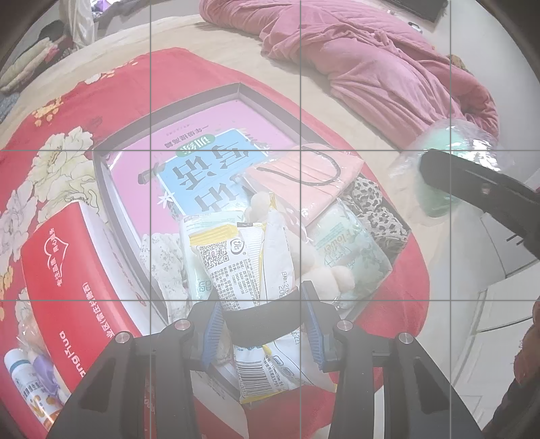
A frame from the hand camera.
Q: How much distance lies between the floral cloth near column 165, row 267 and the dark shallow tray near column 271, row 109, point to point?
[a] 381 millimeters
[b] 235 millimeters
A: b
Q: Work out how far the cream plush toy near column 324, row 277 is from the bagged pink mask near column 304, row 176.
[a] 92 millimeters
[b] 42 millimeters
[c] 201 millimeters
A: a
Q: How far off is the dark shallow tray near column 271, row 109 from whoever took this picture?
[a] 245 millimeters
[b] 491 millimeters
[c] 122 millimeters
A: a
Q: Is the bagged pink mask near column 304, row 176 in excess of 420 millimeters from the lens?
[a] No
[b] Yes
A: a
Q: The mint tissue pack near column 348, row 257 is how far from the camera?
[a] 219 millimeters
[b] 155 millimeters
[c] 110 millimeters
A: b
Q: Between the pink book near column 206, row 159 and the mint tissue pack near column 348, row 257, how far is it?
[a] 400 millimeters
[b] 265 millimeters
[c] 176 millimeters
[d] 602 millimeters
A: c
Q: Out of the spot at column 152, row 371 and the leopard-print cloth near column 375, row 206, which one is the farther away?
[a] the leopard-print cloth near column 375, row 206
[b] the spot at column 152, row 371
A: a
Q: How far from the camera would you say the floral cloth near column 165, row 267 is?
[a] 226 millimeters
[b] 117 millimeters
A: b
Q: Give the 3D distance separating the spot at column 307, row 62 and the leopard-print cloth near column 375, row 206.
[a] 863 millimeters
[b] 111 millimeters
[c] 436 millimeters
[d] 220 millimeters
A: c
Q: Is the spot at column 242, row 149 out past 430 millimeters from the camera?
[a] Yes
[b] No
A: b
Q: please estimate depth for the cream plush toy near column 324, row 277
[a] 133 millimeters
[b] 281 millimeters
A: a
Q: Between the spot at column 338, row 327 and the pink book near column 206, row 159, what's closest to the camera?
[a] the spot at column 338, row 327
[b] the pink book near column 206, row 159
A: a
